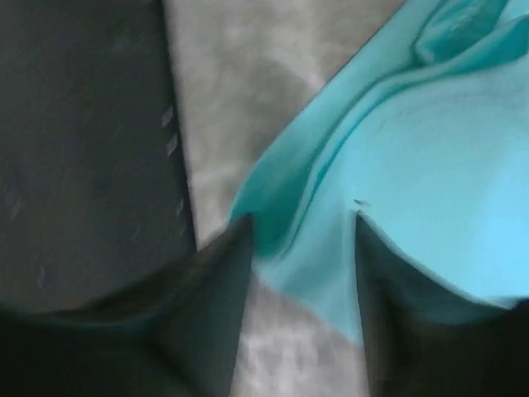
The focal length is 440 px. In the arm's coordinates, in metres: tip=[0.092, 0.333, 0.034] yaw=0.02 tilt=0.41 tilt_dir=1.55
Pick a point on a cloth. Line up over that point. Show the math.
Cloth: pixel (491, 131)
Going straight down, the gripper lands at: (302, 210)
Error right in the picture ≈ 0.064 m
Error up in the picture ≈ 0.028 m
Picture right, in the arm's axes = (cos(yaw), sin(yaw)) = (cos(0.02), sin(0.02)) = (1.000, 0.020)
Picture up, in the arm's axes = (-sin(yaw), cos(yaw)) = (-0.020, 1.000)
Move = error right × picture right + error up × picture up = 0.064 × (1.000, 0.020) + 0.028 × (-0.020, 1.000) = (0.063, 0.029) m
Goal = tip + move = (0.092, 0.333) + (0.063, 0.029) = (0.155, 0.362) m
Distance to move = √(0.063² + 0.029²) = 0.069 m
Lined up to begin with (within 0.02 m)? 0.069 ≥ 0.02, so no
